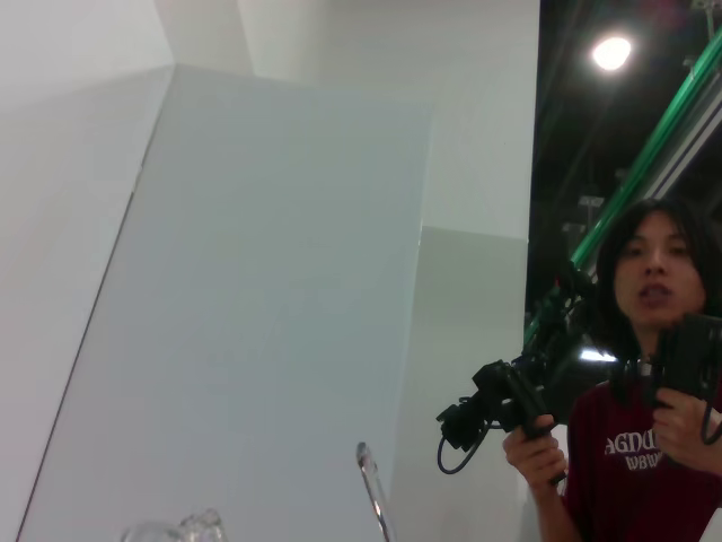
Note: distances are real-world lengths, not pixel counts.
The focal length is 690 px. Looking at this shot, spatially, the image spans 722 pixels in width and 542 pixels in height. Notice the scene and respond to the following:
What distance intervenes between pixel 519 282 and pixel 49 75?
144.1 cm

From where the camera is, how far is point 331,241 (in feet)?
2.978

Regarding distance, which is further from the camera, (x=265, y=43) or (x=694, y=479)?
(x=265, y=43)

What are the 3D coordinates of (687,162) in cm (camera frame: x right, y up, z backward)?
(131.9, 44.3, -274.1)

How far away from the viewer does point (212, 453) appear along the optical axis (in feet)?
2.585

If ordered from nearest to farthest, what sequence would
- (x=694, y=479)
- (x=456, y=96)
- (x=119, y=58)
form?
1. (x=119, y=58)
2. (x=694, y=479)
3. (x=456, y=96)

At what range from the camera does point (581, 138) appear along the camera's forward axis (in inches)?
155.94

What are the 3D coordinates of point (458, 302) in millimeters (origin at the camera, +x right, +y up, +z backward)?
(285, -76, -1861)

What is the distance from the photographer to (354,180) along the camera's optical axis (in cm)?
95.0

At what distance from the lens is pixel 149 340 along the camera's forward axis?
838 mm

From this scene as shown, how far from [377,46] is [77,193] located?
1.598 metres

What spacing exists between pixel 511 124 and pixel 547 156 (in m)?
2.218

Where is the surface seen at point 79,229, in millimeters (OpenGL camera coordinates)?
(-313, 51, -791)

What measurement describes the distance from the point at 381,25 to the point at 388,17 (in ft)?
0.136

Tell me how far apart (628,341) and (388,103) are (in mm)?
549

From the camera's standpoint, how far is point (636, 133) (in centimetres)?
379.7

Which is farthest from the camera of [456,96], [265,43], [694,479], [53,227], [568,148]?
[568,148]

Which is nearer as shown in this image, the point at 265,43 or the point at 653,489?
the point at 653,489

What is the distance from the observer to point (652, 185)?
2946 mm

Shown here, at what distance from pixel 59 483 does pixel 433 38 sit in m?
1.857

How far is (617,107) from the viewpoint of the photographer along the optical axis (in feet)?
12.011

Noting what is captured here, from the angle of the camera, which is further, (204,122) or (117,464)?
(204,122)

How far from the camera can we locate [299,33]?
1.850 m
